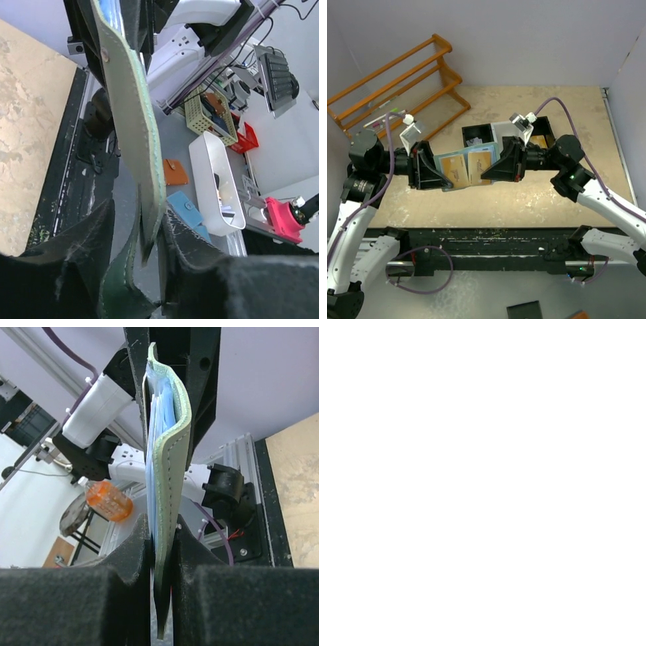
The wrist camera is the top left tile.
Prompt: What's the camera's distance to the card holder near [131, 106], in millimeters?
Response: 106 mm

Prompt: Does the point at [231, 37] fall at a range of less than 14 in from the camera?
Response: nope

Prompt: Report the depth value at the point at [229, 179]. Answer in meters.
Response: 0.831 m

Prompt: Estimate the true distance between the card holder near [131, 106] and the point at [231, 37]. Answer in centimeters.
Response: 48.3 cm

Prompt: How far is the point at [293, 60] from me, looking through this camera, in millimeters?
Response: 2548 mm

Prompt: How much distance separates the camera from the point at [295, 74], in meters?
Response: 2.675 m

